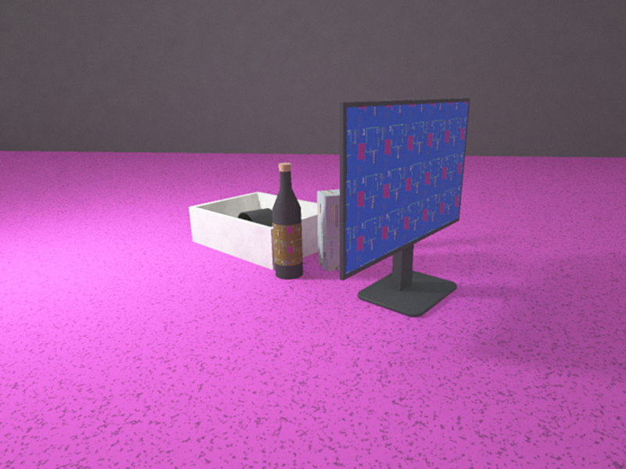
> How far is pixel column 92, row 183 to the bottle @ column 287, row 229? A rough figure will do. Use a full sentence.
Measured in 3D, the distance from pixel column 92, row 183 to the bottle @ column 287, row 229 is 1.9 m.
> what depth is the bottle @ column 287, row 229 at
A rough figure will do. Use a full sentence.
The distance between the lens and the bottle @ column 287, row 229 is 1.1 m.
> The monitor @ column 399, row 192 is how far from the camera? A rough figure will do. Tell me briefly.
The depth of the monitor @ column 399, row 192 is 0.9 m.
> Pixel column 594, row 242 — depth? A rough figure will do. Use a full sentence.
Along the camera's viewing axis, pixel column 594, row 242 is 1.4 m out.
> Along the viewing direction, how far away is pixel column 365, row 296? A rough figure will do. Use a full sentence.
The distance between the lens and pixel column 365, row 296 is 1.0 m.
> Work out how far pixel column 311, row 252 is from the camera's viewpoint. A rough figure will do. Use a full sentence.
From the viewpoint of this photo, pixel column 311, row 252 is 1.3 m away.
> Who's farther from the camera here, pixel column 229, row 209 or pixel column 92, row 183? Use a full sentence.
Of pixel column 229, row 209 and pixel column 92, row 183, the one farther from the camera is pixel column 92, row 183.
